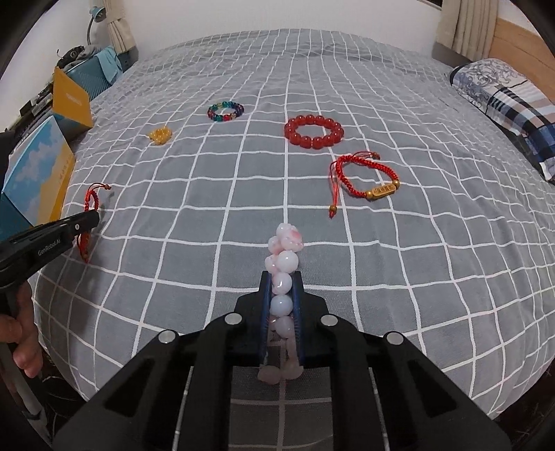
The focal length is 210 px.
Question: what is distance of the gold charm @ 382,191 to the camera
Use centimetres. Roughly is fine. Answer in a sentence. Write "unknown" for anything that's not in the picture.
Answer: The camera sees the gold charm @ 382,191 at a depth of 18 cm.

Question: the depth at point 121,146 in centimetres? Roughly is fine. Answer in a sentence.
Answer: The scene depth at point 121,146 is 25 cm.

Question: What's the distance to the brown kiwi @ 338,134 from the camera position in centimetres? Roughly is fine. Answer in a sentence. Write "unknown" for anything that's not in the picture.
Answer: unknown

